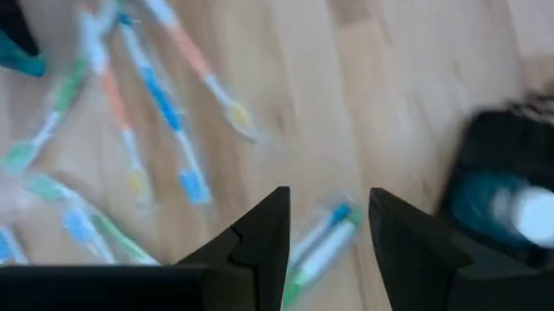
[INFO] hand lateral shift for the white cap @ (543, 218): right by 9.5 cm
[INFO] the white cap @ (543, 218) forward offset from the jaw tips along the tool axis: 2.4 cm
[INFO] wrist-cam vertical offset from the gripper axis to the white cap @ (543, 218): down by 2.3 cm
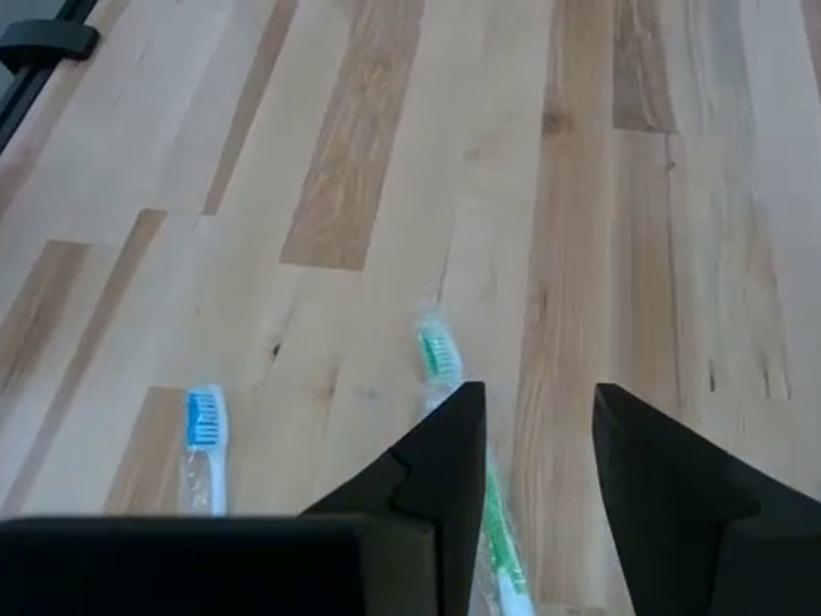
[INFO] hand lateral shift for the toothbrush @ (207, 418): left by 13.5 cm
[INFO] the toothbrush @ (207, 418) forward offset from the jaw tips along the tool axis: 11.7 cm
[INFO] wrist-cam vertical offset from the gripper axis to the toothbrush @ (207, 418): down by 7.6 cm
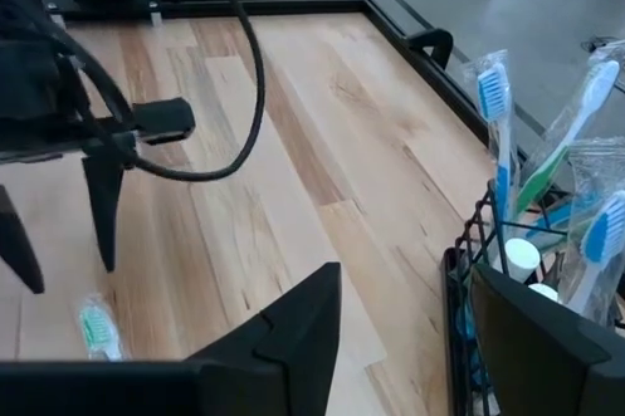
[INFO] hand lateral shift for the toothbrush @ (606, 235): right by 8.4 cm
[INFO] the toothbrush @ (606, 235) forward offset from the jaw tips along the tool axis: 5.1 cm
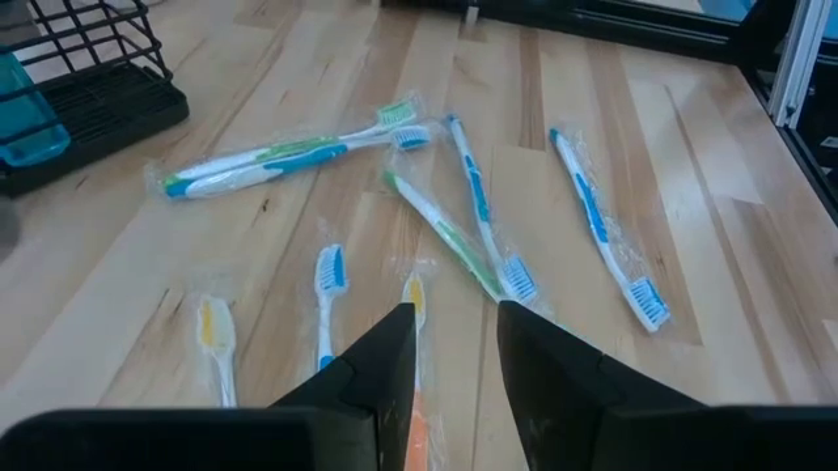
[INFO] hand lateral shift for the toothbrush @ (650, 308): right by 12.2 cm
[INFO] the toothbrush @ (650, 308) forward offset from the jaw tips along the tool axis: 12.0 cm
